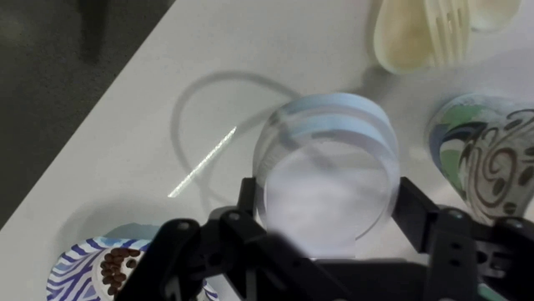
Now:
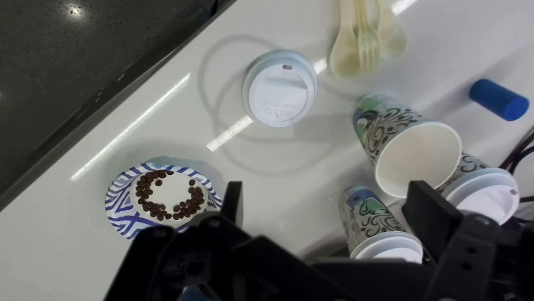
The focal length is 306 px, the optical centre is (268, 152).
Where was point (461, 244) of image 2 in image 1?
on the gripper
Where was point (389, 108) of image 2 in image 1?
[510, 111]
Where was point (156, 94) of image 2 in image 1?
[108, 129]
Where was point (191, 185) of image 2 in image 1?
hidden
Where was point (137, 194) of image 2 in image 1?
[103, 281]
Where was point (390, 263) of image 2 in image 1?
on the gripper
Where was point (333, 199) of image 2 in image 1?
hidden
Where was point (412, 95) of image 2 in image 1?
out of view
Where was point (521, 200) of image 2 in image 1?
out of view
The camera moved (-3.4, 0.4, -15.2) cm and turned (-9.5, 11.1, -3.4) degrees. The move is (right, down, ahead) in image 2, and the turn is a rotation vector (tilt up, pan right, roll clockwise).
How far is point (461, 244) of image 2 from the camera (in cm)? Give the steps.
Same point in image 1: it moves with the camera, so can't triangulate
Depth ≈ 9.4 cm
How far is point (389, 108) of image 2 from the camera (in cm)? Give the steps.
Same point in image 1: (510, 111)
Lens distortion: small
With the camera's turn undone = (510, 111) rotated by (9.5, -11.1, 3.4) degrees = (434, 78)
Parallax in x = 434 - 389 = 45 px
Pixels from centre = 434 - 268 = 166 px
Depth = (focal length * move right - pixels from centre * move ahead) / parallax = (306 * (-3.4) - 166 * (-15.2)) / 45 = (-1040.4 - (-2523.2)) / 45 = 1482.8 / 45 = 33.0 cm
